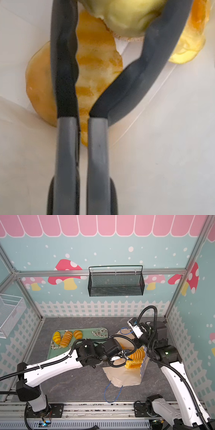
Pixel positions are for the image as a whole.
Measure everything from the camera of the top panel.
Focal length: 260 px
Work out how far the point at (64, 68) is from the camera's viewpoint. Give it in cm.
10.0 cm

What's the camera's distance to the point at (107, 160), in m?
0.085 m

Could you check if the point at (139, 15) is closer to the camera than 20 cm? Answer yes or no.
yes

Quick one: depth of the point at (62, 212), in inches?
3.0 in

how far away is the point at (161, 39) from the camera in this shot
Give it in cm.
10.1 cm

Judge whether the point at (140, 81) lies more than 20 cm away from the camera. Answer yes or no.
no

